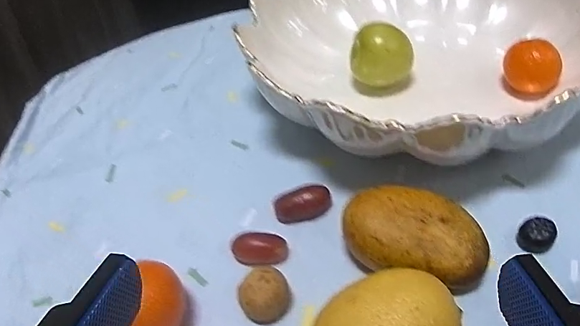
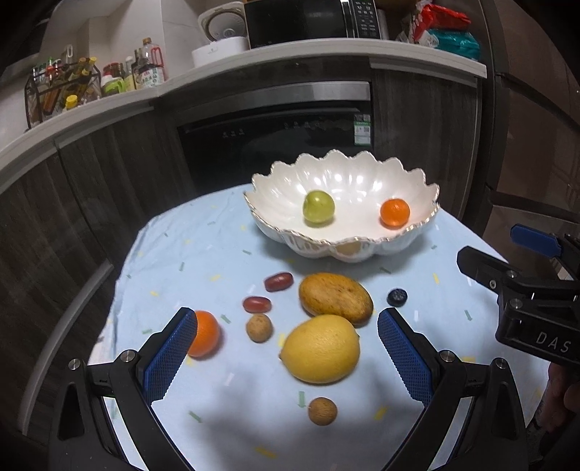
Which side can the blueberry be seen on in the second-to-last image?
Right.

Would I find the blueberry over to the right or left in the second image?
Right.

